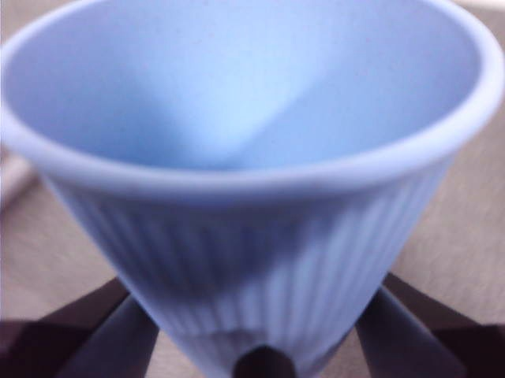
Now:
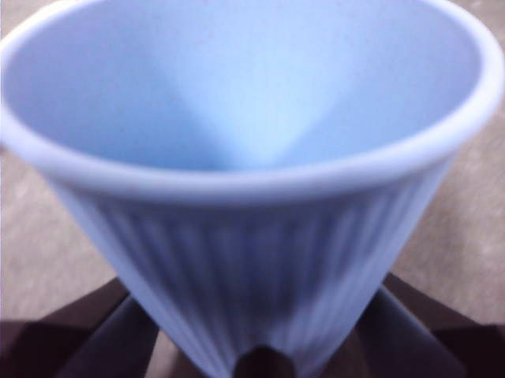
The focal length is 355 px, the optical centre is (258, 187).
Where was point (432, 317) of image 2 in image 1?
on the gripper
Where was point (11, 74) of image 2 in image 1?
moved
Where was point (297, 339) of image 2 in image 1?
moved
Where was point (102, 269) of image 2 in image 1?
hidden
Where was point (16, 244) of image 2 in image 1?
hidden
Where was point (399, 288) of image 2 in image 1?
on the gripper
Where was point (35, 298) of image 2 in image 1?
hidden
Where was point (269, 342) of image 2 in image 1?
moved
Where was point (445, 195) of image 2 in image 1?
hidden
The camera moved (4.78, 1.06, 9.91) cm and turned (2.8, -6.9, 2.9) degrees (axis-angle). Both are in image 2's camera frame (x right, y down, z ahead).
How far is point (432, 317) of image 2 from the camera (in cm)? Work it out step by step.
Match in image 1: it moves with the camera, so can't triangulate
Estimated depth: about 8.5 cm
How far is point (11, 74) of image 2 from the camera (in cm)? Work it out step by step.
Match in image 1: it moved, so can't triangulate
Estimated depth: about 6.3 cm
